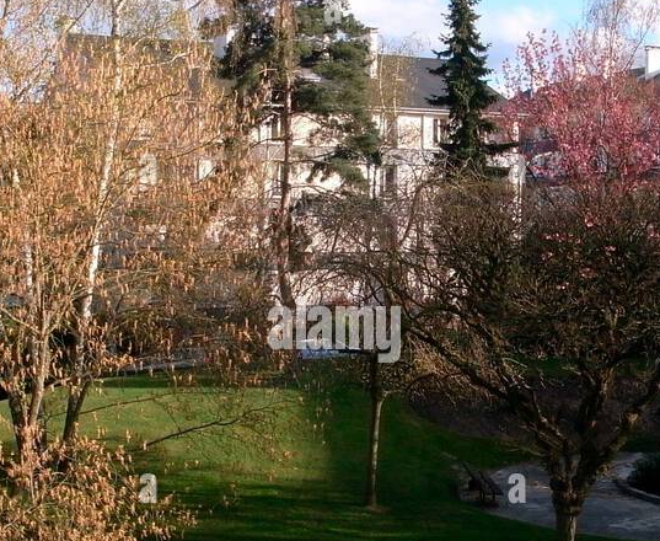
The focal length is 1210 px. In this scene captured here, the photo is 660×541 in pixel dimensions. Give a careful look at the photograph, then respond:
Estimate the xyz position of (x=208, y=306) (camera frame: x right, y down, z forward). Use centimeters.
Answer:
(-221, 67, 2197)

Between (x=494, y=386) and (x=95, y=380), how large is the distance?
5.42 metres

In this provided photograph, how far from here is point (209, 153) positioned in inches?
771

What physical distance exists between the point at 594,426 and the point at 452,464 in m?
9.08

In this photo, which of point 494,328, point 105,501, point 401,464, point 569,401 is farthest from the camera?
point 569,401

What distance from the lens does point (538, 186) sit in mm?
20597

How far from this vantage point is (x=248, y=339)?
727 inches

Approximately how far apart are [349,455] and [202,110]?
8755mm

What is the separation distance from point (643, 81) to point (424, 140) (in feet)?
48.2

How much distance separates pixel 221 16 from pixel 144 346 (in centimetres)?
1028

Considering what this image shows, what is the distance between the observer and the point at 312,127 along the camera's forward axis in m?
37.8

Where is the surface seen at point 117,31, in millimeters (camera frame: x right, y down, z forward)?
(-3781, -4218, 22014)

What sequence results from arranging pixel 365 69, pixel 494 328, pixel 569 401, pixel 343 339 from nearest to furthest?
pixel 494 328 → pixel 343 339 → pixel 569 401 → pixel 365 69

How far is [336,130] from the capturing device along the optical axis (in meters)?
36.2

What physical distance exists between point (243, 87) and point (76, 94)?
1718 cm

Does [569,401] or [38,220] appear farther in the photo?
[569,401]

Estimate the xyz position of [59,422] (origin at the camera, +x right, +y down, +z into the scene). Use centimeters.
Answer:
(-551, 310, 2444)

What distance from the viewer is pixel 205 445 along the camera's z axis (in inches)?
896

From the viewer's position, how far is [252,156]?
2383cm

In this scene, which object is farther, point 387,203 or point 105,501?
point 387,203

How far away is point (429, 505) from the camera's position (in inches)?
843

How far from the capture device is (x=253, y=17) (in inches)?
1330

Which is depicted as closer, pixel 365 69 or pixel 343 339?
pixel 343 339
